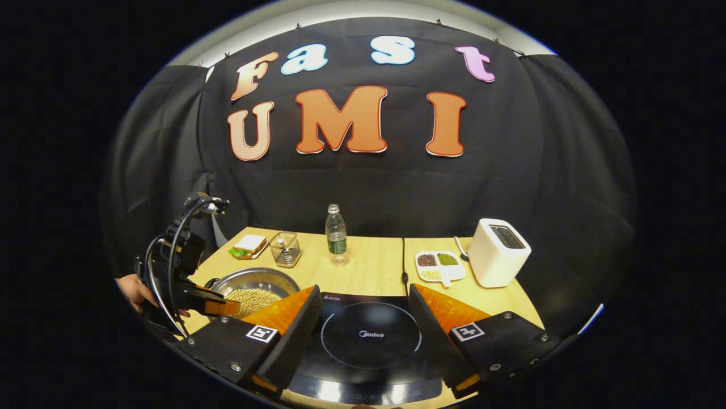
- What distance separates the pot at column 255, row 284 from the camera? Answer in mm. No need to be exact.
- 393 millimetres
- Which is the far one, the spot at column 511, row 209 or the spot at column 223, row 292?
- the spot at column 511, row 209
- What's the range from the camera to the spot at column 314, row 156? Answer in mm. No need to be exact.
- 576 millimetres
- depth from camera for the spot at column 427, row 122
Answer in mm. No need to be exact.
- 499 millimetres
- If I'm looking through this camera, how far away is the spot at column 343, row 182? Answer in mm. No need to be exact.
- 615 millimetres
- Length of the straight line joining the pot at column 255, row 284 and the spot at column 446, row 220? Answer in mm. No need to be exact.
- 694 millimetres
